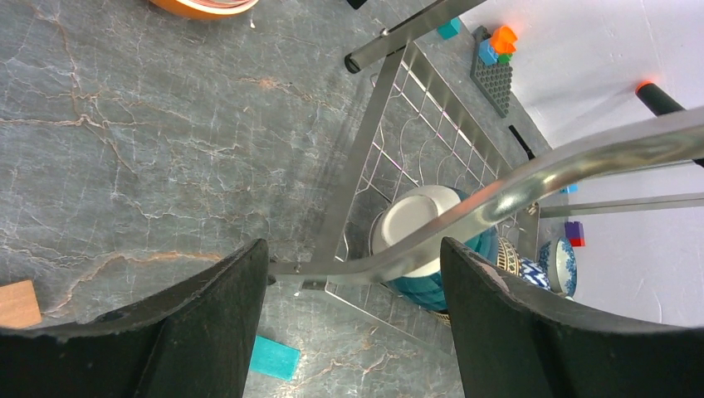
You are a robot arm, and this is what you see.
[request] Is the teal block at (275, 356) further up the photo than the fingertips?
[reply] No.
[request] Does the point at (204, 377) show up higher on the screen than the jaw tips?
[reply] No.
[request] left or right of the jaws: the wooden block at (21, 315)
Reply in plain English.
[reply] For the wooden block at (21, 315), it's left.
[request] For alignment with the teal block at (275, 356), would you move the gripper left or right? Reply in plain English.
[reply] Left for the teal block at (275, 356).
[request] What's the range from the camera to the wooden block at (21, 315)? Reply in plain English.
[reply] Looks like 7.4 inches.
